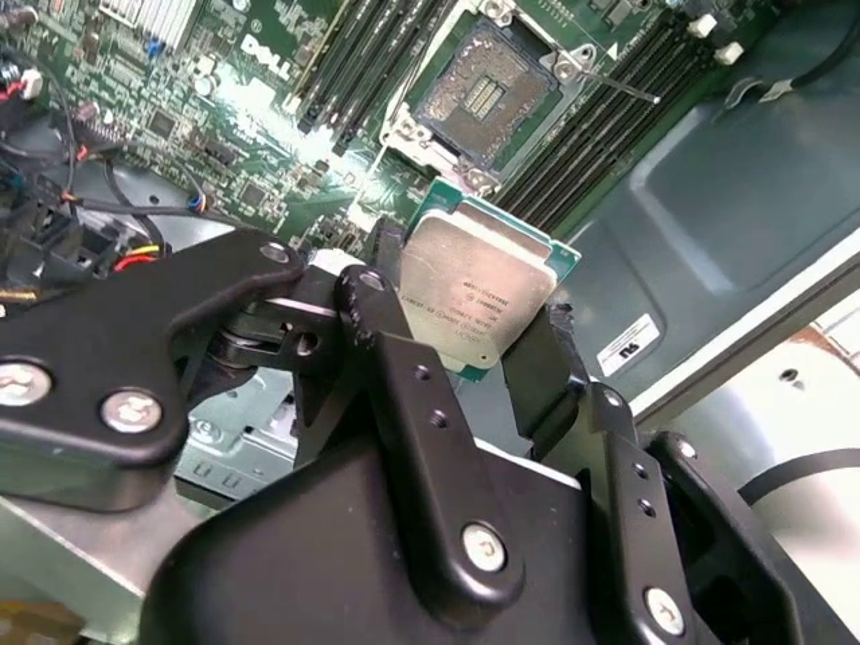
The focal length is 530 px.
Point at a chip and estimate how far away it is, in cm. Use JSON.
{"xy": [477, 300], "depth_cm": 14.7}
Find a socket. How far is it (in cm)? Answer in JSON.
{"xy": [487, 92], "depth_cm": 27.2}
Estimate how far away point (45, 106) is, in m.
0.280
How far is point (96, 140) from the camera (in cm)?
28.6
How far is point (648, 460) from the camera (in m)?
0.101
